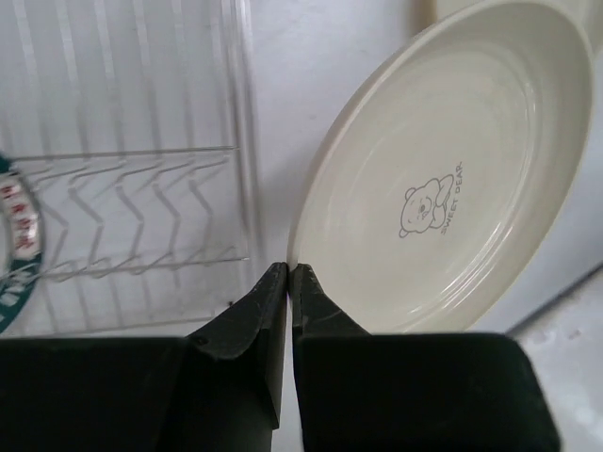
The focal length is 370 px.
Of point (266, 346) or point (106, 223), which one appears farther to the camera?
point (106, 223)

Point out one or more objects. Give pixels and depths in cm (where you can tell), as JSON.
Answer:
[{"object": "wire dish rack", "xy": [132, 179]}, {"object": "cream plate", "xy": [443, 179], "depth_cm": 19.3}, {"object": "teal-rimmed plate", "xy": [13, 247], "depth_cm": 33.2}]

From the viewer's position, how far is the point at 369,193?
0.17 m

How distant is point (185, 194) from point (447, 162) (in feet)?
0.85

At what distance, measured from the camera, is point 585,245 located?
1.509 feet

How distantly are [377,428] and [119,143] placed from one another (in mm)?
370

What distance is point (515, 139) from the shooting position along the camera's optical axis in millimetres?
203

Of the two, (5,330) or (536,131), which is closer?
(536,131)

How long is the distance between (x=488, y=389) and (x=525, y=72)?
19.5cm

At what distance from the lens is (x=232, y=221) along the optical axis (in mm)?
379

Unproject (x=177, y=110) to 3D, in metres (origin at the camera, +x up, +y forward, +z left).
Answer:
(0.112, 0.342, 0.118)

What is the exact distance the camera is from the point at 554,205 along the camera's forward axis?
22.9cm

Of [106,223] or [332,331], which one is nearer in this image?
[332,331]

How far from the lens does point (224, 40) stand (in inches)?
13.26

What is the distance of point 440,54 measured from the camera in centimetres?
14.7

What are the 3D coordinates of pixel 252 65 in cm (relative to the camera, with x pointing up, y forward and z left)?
(15.6, 34.6, 4.9)

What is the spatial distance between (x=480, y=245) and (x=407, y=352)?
226mm

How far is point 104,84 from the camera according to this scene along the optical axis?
326 mm
